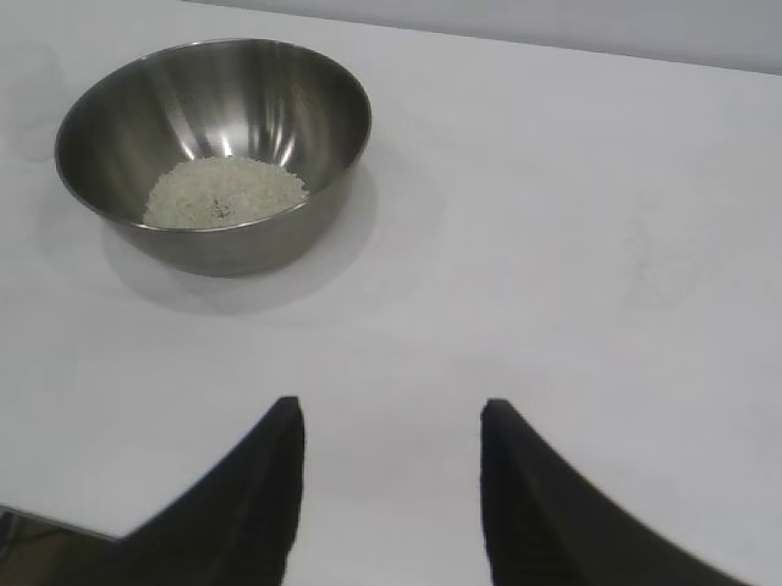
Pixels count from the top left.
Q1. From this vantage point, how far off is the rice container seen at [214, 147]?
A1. 0.40 m or so.

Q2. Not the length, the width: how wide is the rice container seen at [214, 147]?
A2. Best guess: 0.16 m.

